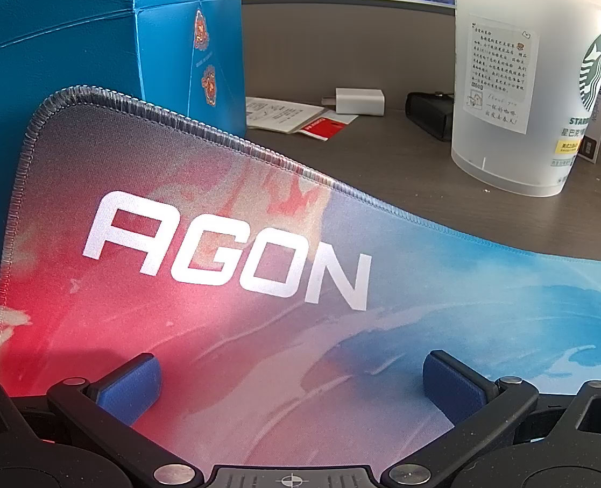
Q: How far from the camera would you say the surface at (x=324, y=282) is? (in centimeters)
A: 18.6cm.
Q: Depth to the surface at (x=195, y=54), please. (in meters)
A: 0.200m.
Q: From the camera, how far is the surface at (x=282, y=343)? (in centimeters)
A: 16.8cm.
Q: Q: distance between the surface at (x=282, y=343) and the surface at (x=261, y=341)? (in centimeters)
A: 0.9cm.
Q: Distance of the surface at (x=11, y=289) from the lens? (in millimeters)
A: 125mm.
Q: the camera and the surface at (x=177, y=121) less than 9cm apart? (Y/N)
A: N.
